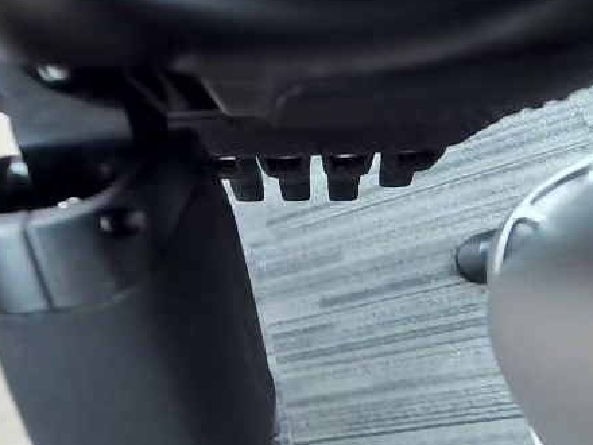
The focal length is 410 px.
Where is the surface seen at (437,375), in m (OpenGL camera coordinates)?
(0.192, -0.208, -0.536)

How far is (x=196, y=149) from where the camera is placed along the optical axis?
6.6 cm

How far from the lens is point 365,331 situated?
1.889 feet

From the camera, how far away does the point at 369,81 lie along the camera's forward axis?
0.05 metres

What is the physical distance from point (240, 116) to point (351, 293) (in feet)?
1.80

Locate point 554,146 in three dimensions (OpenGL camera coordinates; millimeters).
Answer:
(338, 99, -542)

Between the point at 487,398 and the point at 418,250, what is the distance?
0.21 m

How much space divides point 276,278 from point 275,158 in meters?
0.55

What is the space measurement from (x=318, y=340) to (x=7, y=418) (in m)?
0.39

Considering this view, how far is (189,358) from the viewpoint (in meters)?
0.06

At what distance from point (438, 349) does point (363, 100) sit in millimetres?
551

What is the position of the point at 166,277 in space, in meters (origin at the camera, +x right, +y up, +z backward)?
(-0.018, -0.007, -0.055)

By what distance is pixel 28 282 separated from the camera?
48 millimetres

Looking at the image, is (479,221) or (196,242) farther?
(479,221)

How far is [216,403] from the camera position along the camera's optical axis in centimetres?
6.2

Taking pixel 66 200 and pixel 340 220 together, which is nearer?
pixel 66 200

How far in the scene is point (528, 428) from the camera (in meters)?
0.49

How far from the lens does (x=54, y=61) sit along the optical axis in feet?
0.16

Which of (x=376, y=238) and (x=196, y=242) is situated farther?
(x=376, y=238)

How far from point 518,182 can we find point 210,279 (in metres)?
0.58

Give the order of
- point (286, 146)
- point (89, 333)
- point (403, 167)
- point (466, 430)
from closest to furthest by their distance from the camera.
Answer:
point (89, 333), point (286, 146), point (403, 167), point (466, 430)

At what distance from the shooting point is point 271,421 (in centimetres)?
7.6

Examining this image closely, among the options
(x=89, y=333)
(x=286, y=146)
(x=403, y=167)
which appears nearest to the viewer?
(x=89, y=333)
